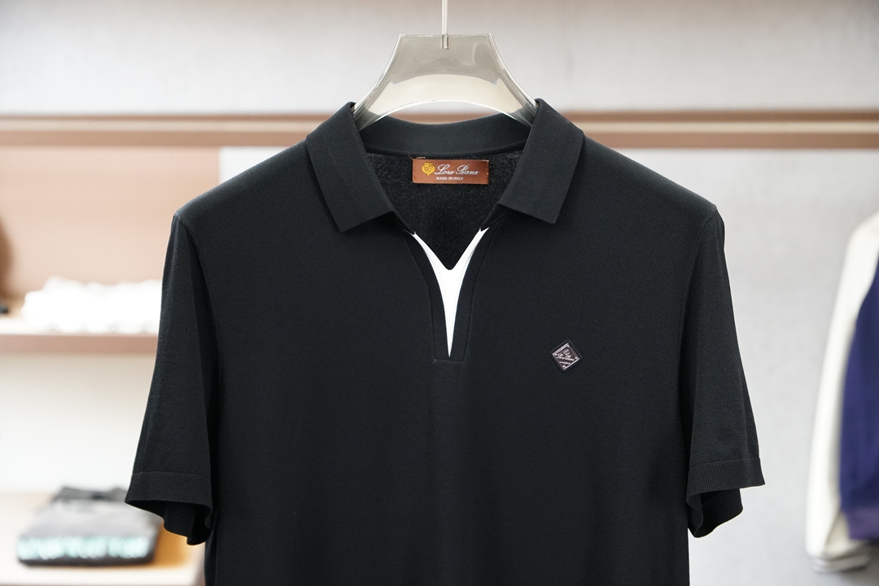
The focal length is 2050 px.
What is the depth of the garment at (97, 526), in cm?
407.1
